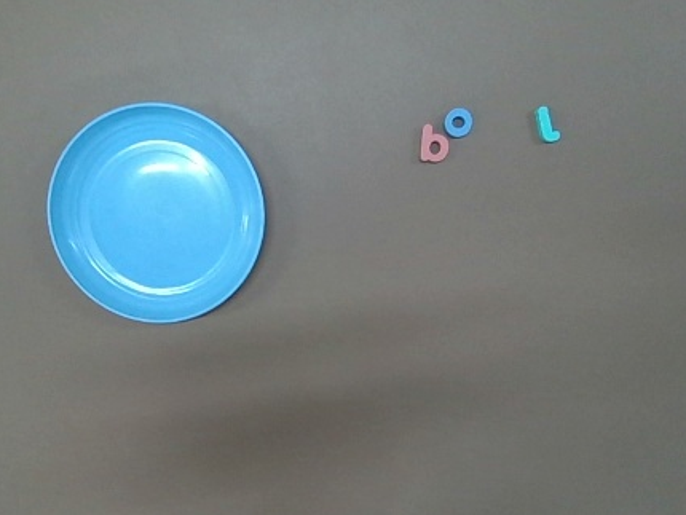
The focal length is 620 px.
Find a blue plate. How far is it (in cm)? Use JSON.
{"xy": [155, 201], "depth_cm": 57.5}
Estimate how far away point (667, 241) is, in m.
0.580
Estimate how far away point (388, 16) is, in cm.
54.4
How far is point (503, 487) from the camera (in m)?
0.631
